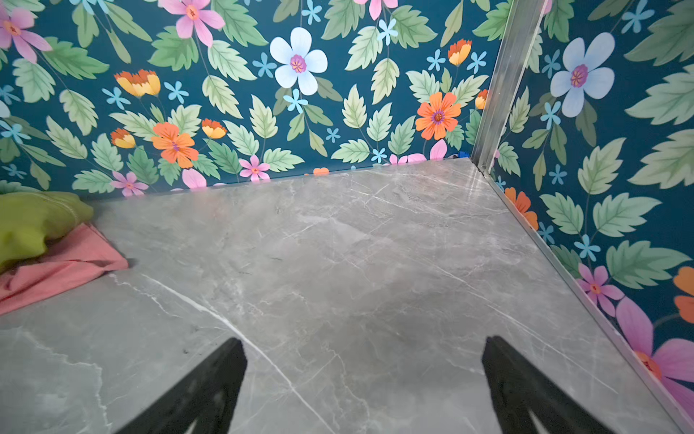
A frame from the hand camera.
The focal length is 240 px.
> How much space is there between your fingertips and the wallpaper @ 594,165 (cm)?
Something like 37.4 centimetres.
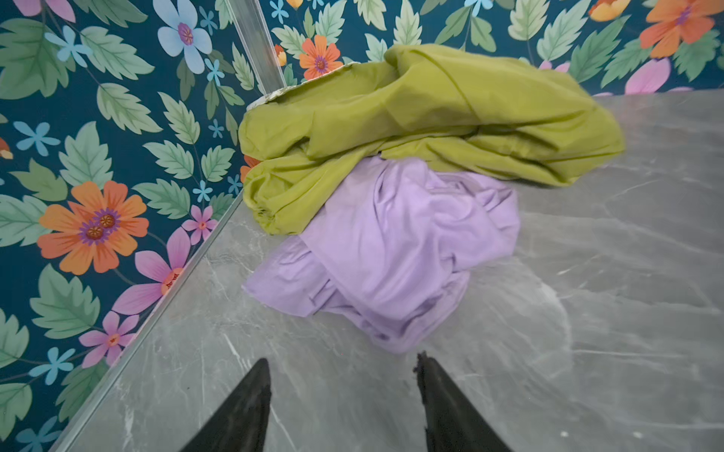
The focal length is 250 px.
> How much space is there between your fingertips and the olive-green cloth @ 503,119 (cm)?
Something like 22.0 centimetres.
